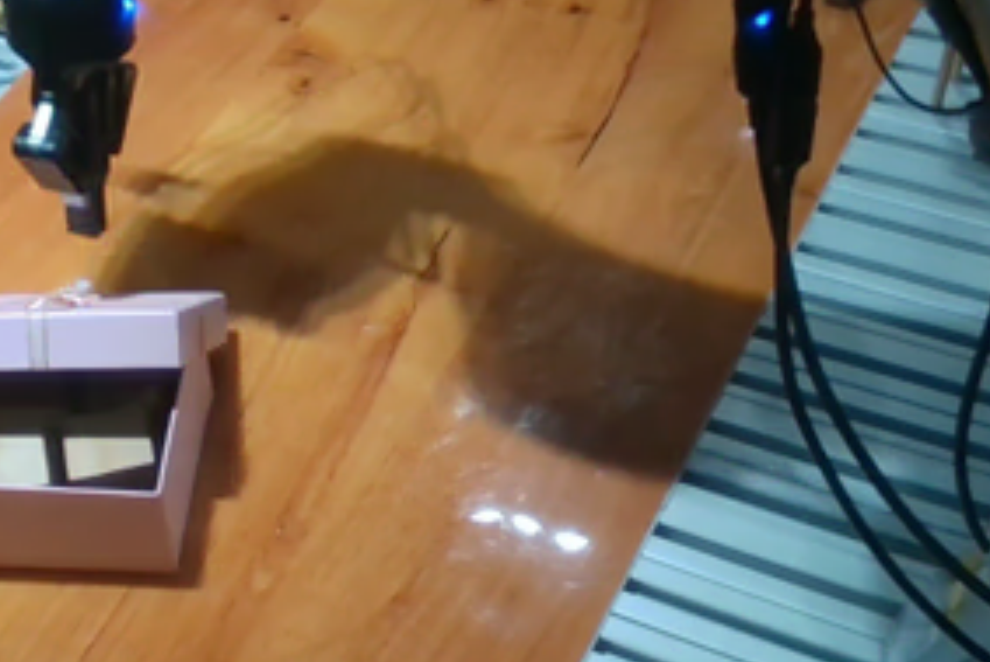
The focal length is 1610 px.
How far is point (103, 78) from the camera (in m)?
0.961
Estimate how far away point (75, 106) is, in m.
0.939
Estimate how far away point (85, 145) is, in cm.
96.0
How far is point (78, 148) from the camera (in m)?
0.963
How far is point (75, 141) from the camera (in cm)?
96.8
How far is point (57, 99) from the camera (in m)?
0.921
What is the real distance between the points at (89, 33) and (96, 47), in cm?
1.0
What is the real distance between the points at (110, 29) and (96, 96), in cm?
4.8
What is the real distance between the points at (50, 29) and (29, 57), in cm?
2.5
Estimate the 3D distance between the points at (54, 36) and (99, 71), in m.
0.061
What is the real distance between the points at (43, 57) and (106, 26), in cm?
4.0
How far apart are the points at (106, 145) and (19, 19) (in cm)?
10.9
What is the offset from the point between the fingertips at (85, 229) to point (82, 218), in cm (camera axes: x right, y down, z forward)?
0.3, -0.3, -2.5
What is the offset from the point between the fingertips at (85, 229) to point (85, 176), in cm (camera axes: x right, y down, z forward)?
0.9, -2.6, -4.7
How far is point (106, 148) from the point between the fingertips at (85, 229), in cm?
5.6
